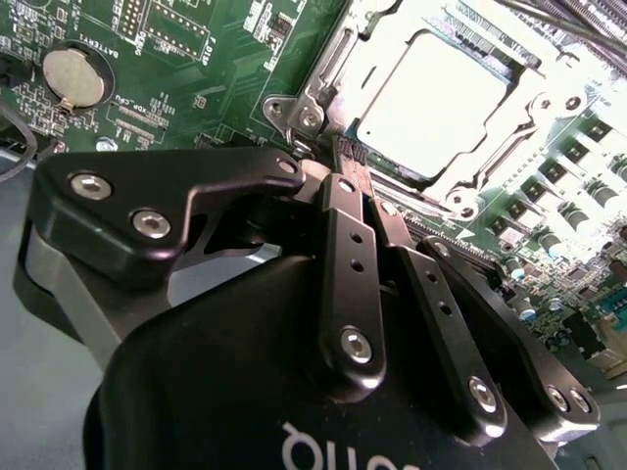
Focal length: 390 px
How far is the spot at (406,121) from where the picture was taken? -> The spot at (406,121) sits about 5.5 in away.
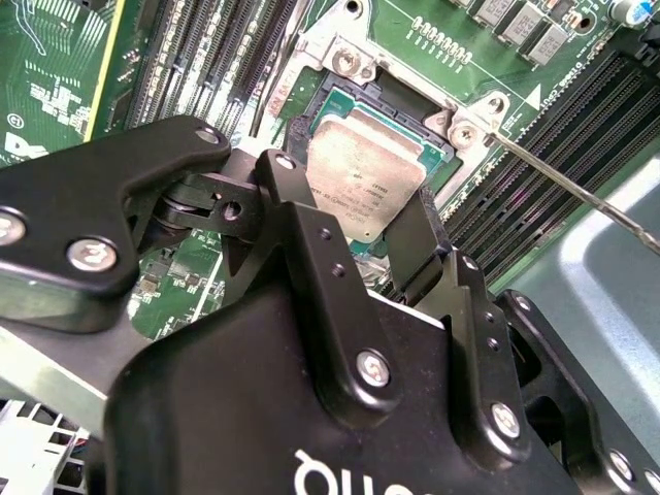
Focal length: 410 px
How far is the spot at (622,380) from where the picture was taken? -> The spot at (622,380) sits about 5.0 in away.
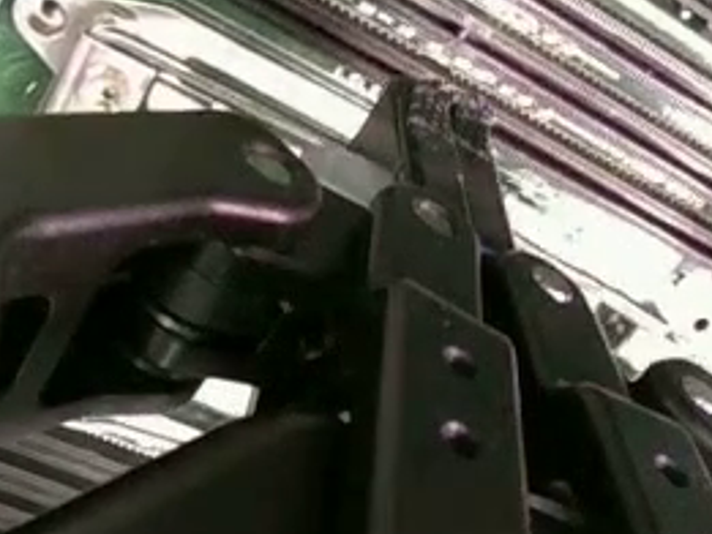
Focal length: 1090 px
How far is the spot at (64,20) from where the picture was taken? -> The spot at (64,20) sits about 6.3 in away.
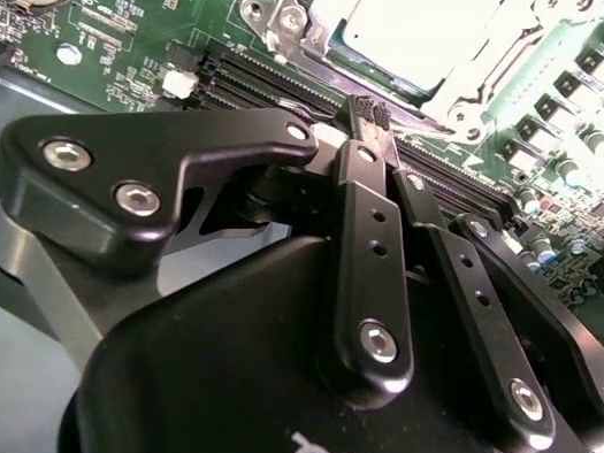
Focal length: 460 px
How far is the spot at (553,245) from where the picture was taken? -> The spot at (553,245) sits about 8.3 in away.
